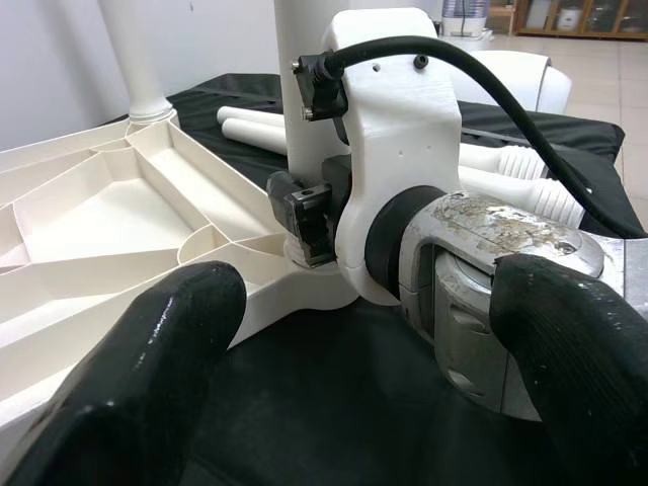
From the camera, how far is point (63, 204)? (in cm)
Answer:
35.3
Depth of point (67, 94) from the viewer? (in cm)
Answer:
50.1
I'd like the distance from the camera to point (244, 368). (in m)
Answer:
0.232
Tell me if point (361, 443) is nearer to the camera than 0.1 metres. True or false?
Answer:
False.
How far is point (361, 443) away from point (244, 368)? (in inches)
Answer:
3.1
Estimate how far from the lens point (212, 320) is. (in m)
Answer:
0.081
